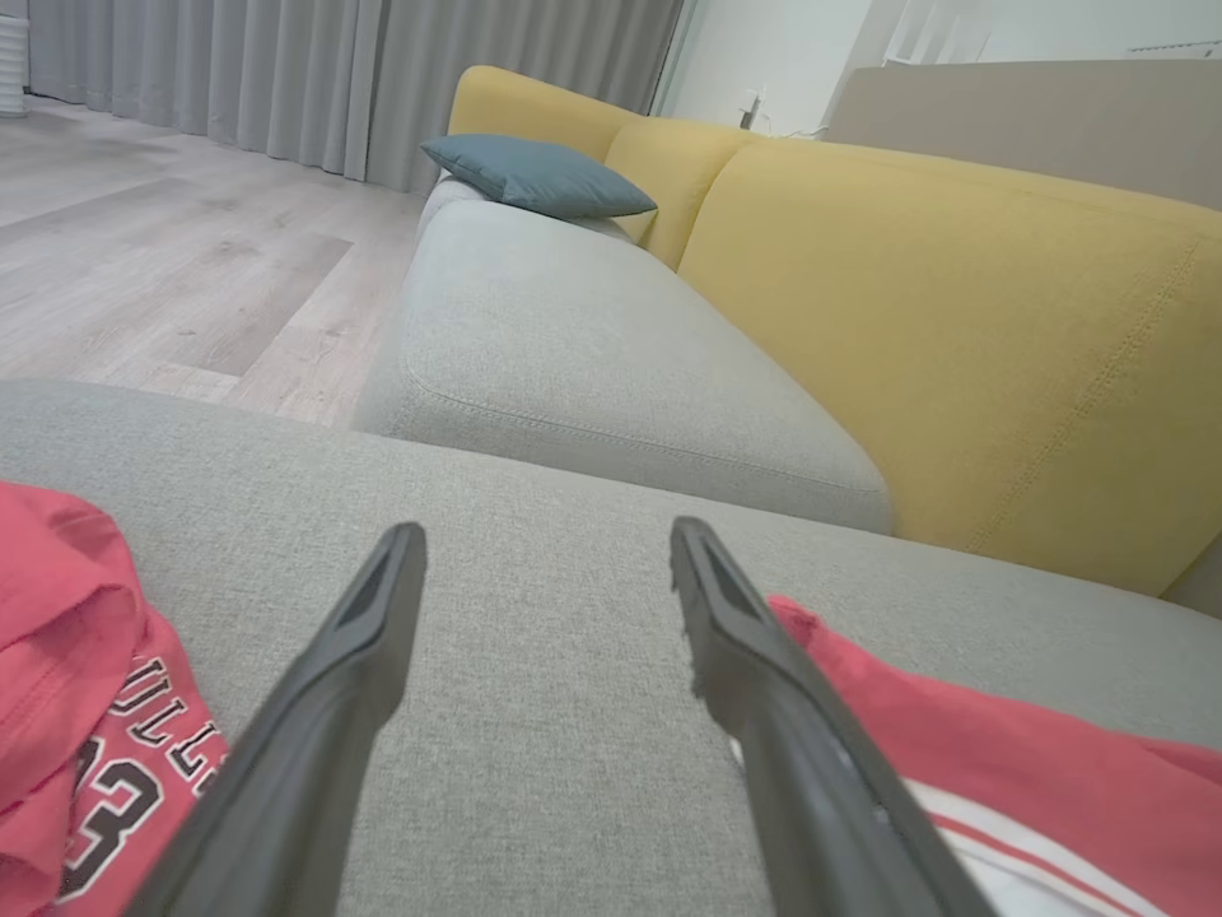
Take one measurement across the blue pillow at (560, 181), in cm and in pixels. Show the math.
Real span ≈ 64.6 cm
Opposite edges: (423, 147), (655, 205)
Span in pixels = √((655 - 423)² + (205 - 147)²) = 239 px
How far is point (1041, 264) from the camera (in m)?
0.60
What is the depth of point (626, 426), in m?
0.57
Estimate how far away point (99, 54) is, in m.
2.88
